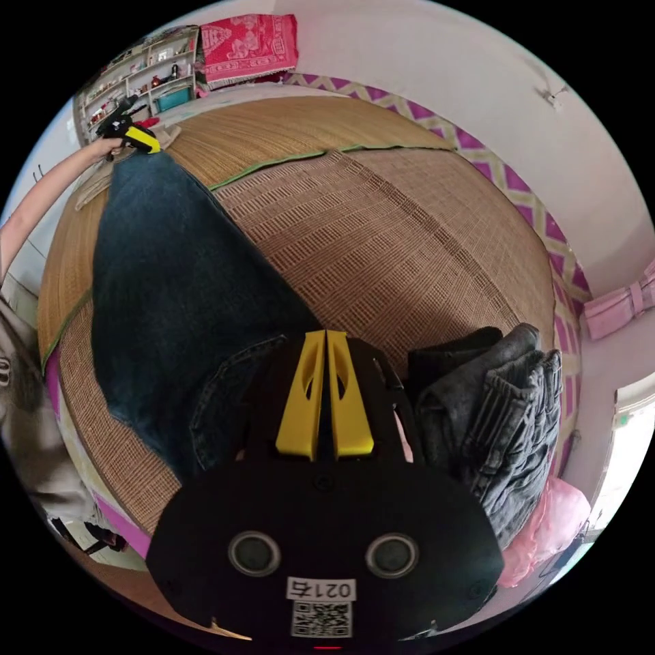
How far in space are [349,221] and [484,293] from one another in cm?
37.1

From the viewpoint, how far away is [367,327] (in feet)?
0.980

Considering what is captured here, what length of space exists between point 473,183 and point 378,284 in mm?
1053

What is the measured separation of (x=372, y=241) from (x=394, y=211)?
14.1cm

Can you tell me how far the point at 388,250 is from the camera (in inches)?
14.08

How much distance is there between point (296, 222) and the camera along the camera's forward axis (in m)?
0.336

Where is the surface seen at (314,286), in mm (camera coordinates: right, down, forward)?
(-25, -73, 301)

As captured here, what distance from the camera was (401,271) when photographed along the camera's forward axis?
348mm

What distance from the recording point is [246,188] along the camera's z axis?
34.3 centimetres

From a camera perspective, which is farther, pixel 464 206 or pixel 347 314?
pixel 464 206

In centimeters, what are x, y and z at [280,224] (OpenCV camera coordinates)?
(-9.5, -20.6, 32.7)

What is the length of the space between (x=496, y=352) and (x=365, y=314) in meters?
0.195

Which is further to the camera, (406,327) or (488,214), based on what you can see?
(488,214)

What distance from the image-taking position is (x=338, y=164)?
0.434 metres

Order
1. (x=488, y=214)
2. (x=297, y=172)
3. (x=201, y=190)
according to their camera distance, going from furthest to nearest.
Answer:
(x=488, y=214), (x=297, y=172), (x=201, y=190)

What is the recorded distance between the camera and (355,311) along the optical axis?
11.92 inches

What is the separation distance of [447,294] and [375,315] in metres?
0.185

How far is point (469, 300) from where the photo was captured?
369mm

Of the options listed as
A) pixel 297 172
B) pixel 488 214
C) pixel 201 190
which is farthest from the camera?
pixel 488 214

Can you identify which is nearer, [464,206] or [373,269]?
[373,269]

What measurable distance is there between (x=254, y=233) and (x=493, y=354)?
0.407 metres

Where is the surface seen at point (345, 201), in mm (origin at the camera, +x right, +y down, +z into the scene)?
(35, -298, 382)

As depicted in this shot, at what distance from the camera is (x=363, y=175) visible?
433mm
